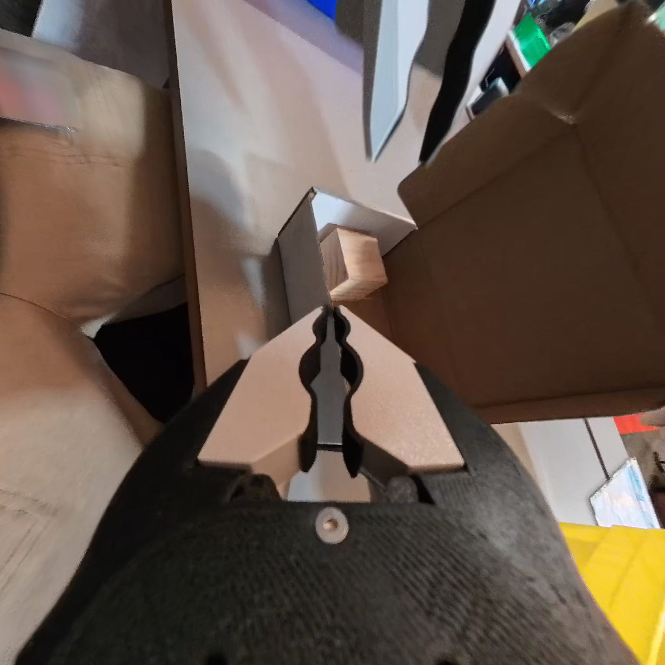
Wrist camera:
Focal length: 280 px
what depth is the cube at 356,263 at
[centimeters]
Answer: 19.3 cm
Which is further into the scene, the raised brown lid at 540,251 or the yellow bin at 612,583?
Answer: the yellow bin
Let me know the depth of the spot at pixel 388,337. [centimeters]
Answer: 24.7 cm
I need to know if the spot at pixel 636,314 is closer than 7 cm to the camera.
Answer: no
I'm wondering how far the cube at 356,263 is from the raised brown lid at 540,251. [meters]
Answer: 0.110 m
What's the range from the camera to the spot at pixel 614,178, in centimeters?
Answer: 13.9 cm
